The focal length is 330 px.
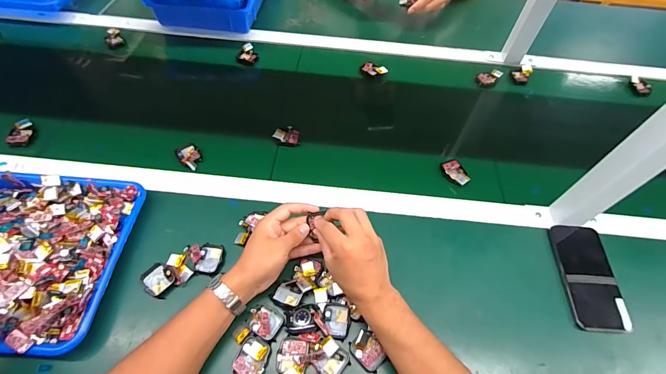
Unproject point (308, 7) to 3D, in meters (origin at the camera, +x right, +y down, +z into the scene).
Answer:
(-0.064, -0.467, 0.870)

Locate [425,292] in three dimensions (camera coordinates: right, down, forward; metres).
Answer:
(0.137, 0.157, 0.484)

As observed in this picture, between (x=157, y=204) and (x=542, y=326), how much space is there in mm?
587

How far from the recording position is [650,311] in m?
0.459

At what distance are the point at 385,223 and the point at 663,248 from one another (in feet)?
1.438

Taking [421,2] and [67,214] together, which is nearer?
[67,214]

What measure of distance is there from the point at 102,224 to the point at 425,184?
524 millimetres

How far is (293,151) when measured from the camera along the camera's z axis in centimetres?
61.6

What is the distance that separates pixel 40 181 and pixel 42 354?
0.858ft

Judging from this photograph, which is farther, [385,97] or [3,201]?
[385,97]

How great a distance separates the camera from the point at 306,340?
42.4cm

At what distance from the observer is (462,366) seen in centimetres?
37.0

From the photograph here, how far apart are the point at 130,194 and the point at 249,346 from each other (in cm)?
29.7

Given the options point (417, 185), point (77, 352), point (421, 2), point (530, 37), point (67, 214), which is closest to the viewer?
point (77, 352)

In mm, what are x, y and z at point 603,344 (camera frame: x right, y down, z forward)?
(365, 214, 435)

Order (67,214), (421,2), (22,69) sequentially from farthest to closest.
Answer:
(22,69) > (421,2) > (67,214)

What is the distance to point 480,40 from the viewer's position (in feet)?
2.790

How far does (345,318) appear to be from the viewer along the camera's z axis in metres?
0.442

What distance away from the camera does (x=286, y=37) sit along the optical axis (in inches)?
31.43

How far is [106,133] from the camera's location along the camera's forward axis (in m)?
0.596

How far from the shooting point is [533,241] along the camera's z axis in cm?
51.3

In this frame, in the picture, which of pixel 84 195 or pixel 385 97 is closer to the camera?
pixel 84 195

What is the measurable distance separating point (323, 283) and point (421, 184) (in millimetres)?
270
